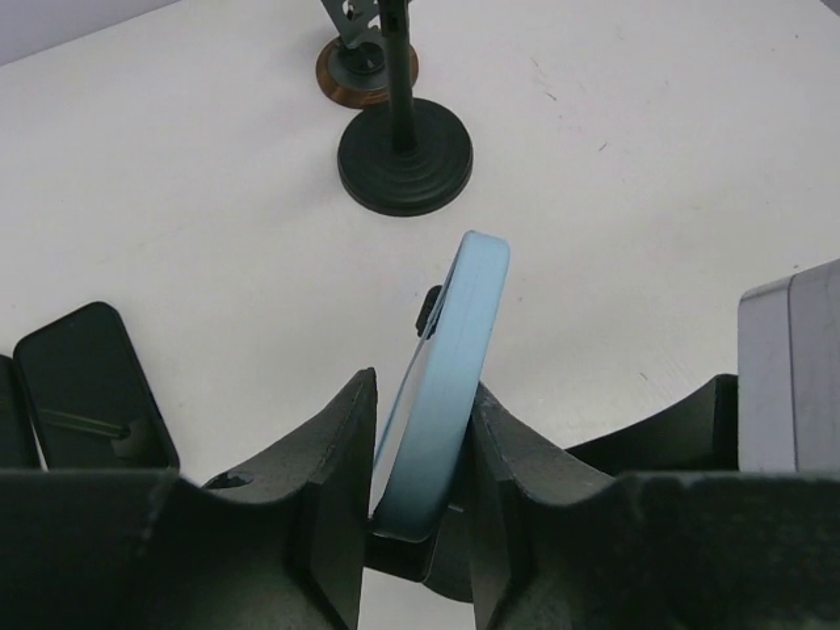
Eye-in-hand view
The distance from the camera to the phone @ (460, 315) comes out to 12.2 cm.
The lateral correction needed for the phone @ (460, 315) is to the right.
